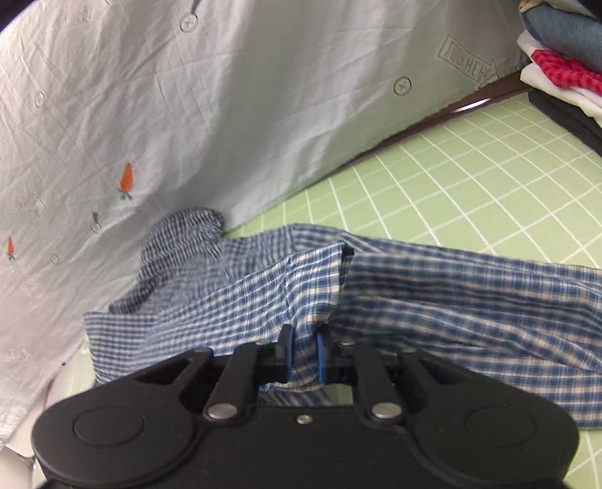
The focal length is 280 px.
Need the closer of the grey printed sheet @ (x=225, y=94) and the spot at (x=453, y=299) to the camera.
It looks like the spot at (x=453, y=299) is nearer.
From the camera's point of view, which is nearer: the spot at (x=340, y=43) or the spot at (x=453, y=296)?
Going with the spot at (x=453, y=296).
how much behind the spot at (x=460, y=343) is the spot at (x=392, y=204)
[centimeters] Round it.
My estimate is 14 cm.
